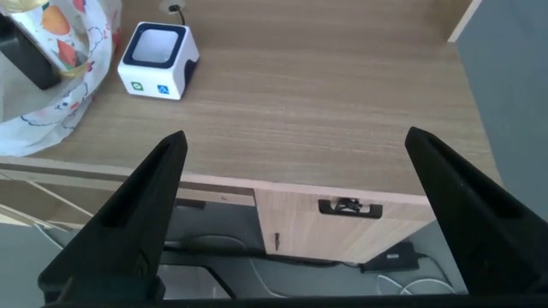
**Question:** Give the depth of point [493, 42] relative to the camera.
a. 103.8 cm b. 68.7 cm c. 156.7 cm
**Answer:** c.

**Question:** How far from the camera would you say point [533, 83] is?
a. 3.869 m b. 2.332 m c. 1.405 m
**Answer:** c.

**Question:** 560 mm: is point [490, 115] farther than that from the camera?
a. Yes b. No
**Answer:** a.

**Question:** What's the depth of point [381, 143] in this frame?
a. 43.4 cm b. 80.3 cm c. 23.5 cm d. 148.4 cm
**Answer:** a.

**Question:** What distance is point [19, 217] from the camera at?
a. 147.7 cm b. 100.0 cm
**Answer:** b.

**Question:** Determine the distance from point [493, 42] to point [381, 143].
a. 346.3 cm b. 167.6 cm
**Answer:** b.

